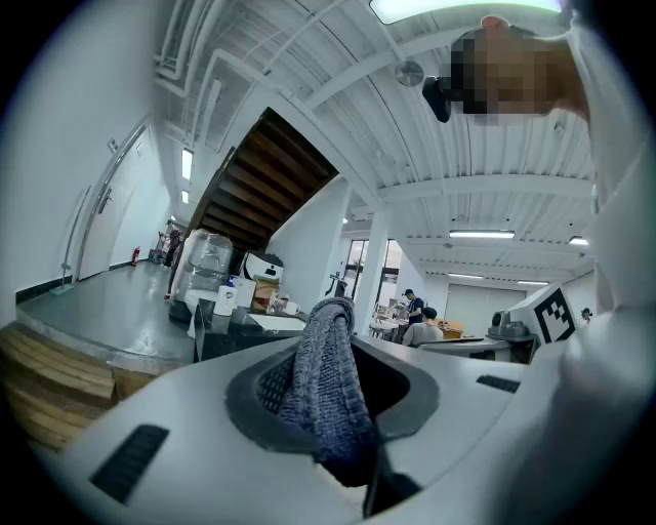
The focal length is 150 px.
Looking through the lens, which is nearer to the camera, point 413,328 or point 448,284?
point 413,328

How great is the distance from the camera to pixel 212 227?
2.26 meters

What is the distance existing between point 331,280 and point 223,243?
1.48 metres

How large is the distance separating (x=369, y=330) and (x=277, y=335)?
218.4 cm

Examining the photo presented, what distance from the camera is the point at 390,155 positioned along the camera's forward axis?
1667mm

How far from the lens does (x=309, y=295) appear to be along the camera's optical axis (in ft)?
6.03

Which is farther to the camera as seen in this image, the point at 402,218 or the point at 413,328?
the point at 402,218

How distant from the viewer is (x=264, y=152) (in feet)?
5.37

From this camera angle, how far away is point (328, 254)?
1.85 meters

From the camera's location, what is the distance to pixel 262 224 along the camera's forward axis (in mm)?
2541

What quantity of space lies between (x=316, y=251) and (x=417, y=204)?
1980mm

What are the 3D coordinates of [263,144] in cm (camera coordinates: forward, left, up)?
(152.5, 78.1, 143.1)

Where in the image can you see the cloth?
(319, 400)

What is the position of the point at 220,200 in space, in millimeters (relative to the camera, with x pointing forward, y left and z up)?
(1979, 1632, 936)

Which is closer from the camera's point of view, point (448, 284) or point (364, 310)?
point (364, 310)

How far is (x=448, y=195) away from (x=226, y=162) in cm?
339.3

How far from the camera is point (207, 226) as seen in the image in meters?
2.22

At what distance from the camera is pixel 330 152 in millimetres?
1589
